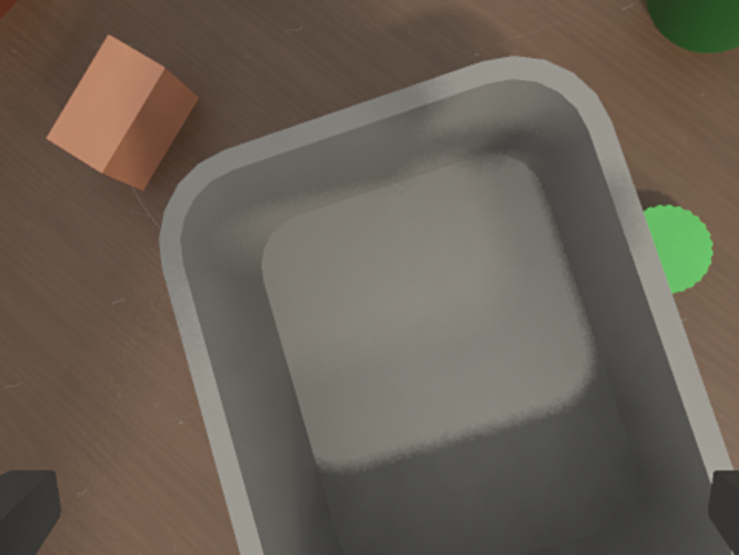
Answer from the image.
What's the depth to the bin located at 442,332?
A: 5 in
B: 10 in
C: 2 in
B

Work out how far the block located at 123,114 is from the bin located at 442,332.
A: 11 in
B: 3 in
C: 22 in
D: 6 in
D

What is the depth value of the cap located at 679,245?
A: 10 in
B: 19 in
A

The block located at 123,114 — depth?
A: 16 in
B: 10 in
B

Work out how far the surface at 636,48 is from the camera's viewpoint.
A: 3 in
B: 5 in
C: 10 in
C

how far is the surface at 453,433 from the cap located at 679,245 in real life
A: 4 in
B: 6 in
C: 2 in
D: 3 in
A

